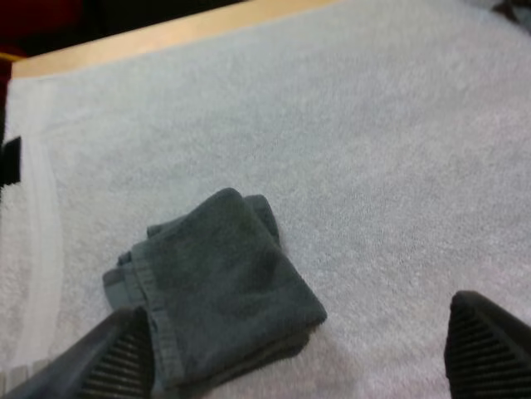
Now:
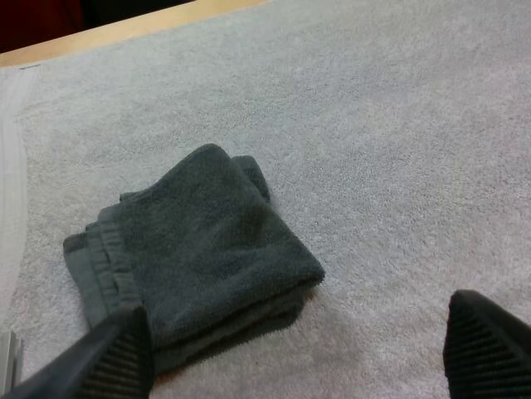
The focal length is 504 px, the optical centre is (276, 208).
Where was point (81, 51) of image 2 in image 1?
[97, 65]
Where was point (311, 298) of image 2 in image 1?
[314, 331]
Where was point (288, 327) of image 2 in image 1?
[295, 357]
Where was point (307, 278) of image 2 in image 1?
[312, 321]
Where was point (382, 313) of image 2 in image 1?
[373, 347]
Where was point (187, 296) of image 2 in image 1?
[214, 336]
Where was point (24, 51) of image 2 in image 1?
[40, 61]
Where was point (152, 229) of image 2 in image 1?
[179, 266]
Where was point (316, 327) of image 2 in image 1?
[318, 357]
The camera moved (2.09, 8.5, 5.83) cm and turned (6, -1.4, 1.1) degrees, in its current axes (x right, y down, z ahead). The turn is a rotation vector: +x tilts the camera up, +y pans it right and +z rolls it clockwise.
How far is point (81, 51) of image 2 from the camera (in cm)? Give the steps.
Same point in image 1: (97, 65)
Lens distortion: small
Corrected for the turn = (97, 65) rotated by (-6, 1.4, -1.1) degrees = (113, 125)
Disparity in y = 125 - 51 = 74 px
Pixels from centre = 125 - 208 = -83 px
Depth = (focal length * move down - pixels from centre * move ahead) / disparity = (504 * 8.5 - (-83) * 5.83) / 74 = (4284 - (-483.89)) / 74 = 4767.89 / 74 = 64.4 cm
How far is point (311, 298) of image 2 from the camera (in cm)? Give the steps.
Same point in image 1: (314, 331)
Lens distortion: small
Corrected for the turn = (314, 331) rotated by (-6, 1.4, -1.1) degrees = (331, 388)
Disparity in y = 388 - 298 = 90 px
Pixels from centre = 388 - 208 = 180 px
Depth = (focal length * move down - pixels from centre * move ahead) / disparity = (504 * 8.5 - 180 * 5.83) / 90 = (4284 - 1049.4) / 90 = 3234.6 / 90 = 35.9 cm
